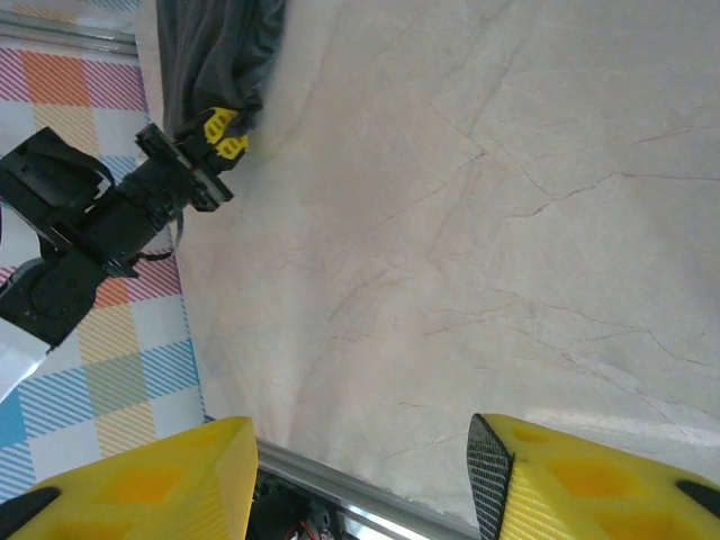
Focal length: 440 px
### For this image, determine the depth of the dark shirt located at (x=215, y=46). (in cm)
44.1 cm

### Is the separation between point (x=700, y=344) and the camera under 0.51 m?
Yes

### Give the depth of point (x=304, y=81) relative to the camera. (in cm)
42.2 cm

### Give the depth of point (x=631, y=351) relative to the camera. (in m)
0.242 m

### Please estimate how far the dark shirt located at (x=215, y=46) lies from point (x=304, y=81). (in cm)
10.3 cm

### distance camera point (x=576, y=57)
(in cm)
23.9 cm

